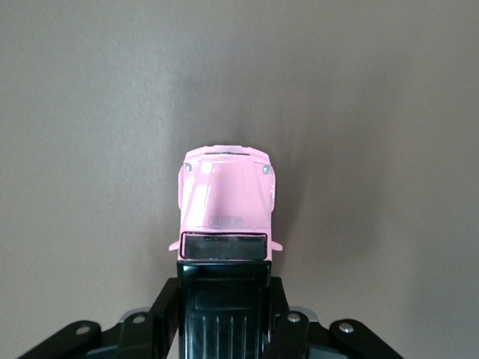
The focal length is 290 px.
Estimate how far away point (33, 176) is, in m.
0.17
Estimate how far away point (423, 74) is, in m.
0.17
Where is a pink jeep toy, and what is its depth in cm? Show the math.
Location: (225, 181)
Opposite edges: (225, 146), (225, 259)
Apparent span = 259 - 146 = 113 px
Real span: about 5.8 cm
Distance from the camera = focal length * real span / apparent span = 290 * 5.8 / 113 = 14.9 cm
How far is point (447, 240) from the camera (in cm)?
18.9
